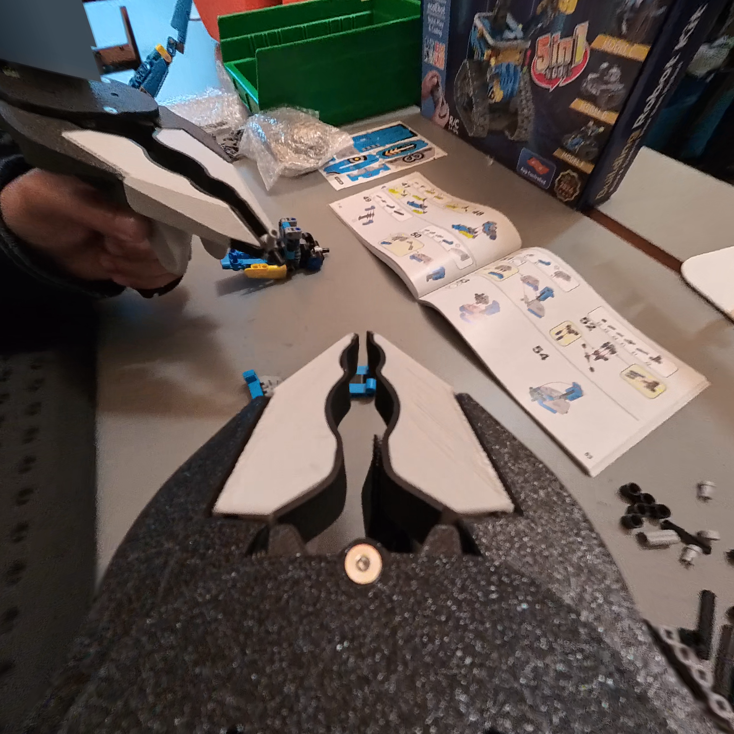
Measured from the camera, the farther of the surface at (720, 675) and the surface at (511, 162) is the surface at (511, 162).
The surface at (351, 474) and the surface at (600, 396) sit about 19 cm from each other.
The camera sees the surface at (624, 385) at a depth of 23 cm.
